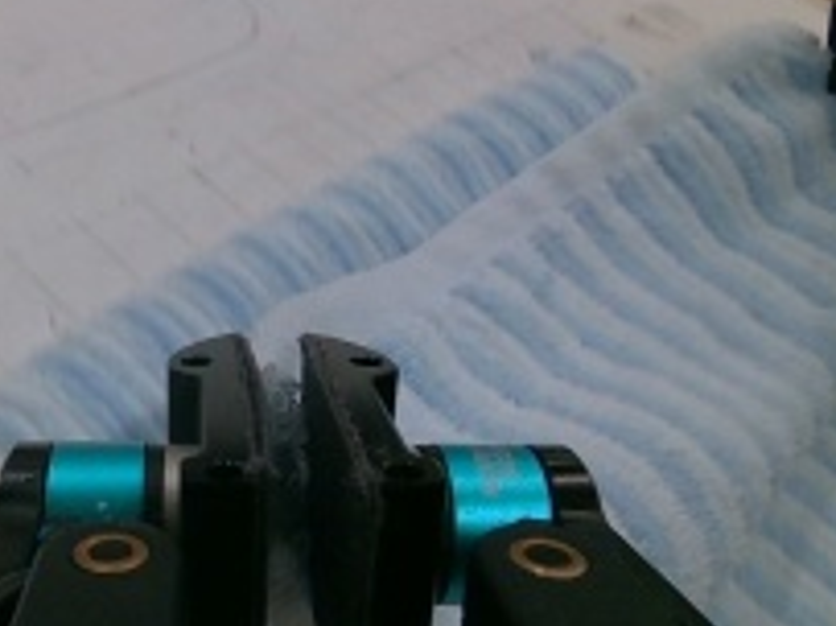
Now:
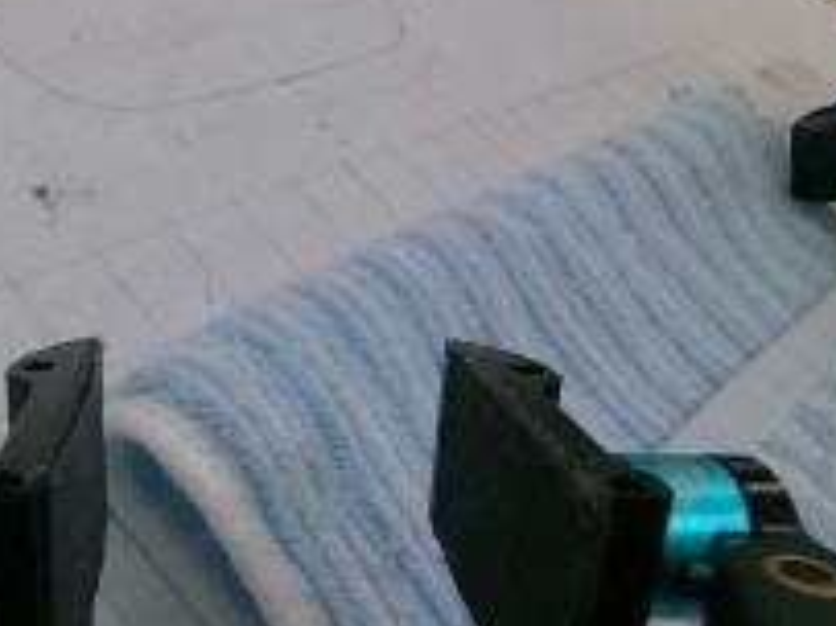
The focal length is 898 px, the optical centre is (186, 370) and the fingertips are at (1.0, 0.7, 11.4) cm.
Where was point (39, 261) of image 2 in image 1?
out of view
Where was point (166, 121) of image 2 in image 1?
[10, 150]
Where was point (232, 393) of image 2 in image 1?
[41, 423]
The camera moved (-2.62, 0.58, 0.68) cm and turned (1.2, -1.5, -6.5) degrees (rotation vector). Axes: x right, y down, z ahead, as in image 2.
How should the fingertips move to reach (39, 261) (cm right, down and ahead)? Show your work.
In image 1: out of view, so can't triangulate
Depth by eye ≈ 17.0 cm
Right of the camera = (x − centre x) × depth / focal length = (39 − 186) × 17.0 / 898 = -2.8 cm
Down from the camera = (y − centre y) × depth / focal length = (261 − 370) × 17.0 / 898 = -2.1 cm
From the fingertips = (right, down, depth) − fingertips = (-2.8, -2.1, 17.0) − (1.0, 0.7, 11.4) = (-3.8, -2.8, 5.6) cm
Between the fingers? no
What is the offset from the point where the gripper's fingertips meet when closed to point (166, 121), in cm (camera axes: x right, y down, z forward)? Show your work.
In image 1: (10, 150)
Lens distortion: small
Without the rotation = (10, 150) rotated by (-1.2, 1.5, 6.5) degrees = (60, 154)
Shift in x = 60 − 166 = -106 px
Pixels from centre = 60 − 186 = -126 px
Depth = (focal length × move right − pixels from centre × move ahead) / shift = (898 × (-2.62) − (-126) × 0.68) / (-106) = (-2352.76 − (-85.68)) / (-106) = -2267.08 / (-106) = 21.4 cm
Right of the camera = (x − centre x) × depth / focal length = (166 − 186) × 21.4 / 898 = -0.5 cm
Down from the camera = (y − centre y) × depth / focal length = (121 − 370) × 21.4 / 898 = -5.9 cm
From the fingertips = (right, down, depth) − fingertips = (-0.5, -5.9, 21.4) − (1.0, 0.7, 11.4) = (-1.5, -6.6, 10.0) cm
Between the fingers? no
